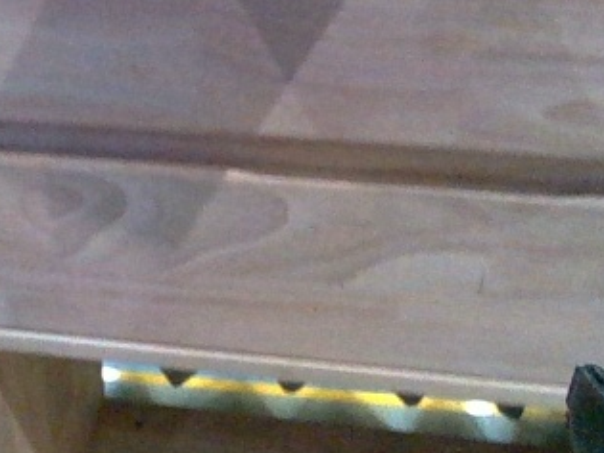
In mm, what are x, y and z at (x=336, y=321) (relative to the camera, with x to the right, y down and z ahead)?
(21, 60, 488)

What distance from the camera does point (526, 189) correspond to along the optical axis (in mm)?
444

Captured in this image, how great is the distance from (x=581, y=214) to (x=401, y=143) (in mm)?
110

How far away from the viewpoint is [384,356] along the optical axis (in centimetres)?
50.1

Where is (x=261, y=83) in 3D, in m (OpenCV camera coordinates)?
(-0.022, -0.075, 0.403)

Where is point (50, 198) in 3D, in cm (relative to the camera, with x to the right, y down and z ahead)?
(-15.3, -1.7, 45.2)

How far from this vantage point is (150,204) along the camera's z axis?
1.479 feet

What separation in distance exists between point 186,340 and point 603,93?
28.4 centimetres

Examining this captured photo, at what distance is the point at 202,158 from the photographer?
17.27 inches

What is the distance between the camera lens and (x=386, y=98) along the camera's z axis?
406 millimetres

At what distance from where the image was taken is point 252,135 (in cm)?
42.1

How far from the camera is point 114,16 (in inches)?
15.17

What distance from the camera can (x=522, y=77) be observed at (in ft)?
1.31

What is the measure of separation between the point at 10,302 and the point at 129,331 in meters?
0.08

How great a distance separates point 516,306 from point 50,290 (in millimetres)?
292

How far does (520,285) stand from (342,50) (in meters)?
0.18

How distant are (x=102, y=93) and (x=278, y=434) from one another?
0.56 m

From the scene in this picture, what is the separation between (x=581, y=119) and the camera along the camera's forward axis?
16.15 inches
